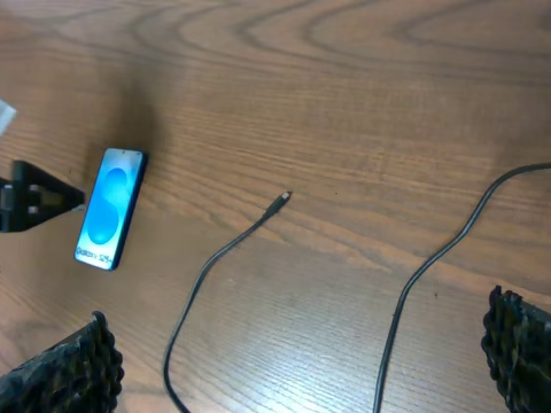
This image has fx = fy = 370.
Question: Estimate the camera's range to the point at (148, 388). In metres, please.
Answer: Depth: 0.416 m.

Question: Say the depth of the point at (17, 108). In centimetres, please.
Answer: The camera is 63.1 cm from the point at (17, 108).

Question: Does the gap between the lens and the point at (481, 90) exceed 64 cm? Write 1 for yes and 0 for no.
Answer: 0

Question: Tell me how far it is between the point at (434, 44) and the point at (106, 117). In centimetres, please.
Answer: 43.7 cm

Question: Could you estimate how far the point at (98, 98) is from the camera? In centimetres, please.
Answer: 55.2 cm, roughly.

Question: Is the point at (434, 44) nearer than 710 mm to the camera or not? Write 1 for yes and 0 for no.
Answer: 1

